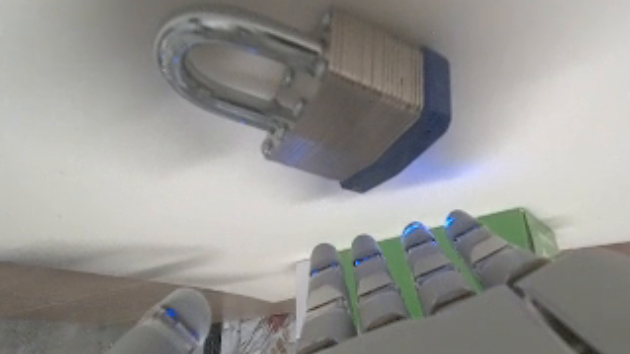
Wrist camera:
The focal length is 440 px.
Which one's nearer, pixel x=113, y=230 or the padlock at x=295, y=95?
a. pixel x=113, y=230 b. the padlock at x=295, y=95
b
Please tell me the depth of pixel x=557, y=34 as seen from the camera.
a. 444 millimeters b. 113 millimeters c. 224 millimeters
b
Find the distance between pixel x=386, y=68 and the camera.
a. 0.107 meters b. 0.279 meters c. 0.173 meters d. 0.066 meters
a
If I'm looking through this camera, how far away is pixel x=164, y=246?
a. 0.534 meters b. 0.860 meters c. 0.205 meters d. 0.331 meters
d
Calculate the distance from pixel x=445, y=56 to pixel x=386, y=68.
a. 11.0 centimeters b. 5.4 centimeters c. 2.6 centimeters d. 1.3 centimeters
c
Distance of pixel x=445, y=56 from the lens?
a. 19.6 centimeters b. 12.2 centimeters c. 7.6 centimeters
b
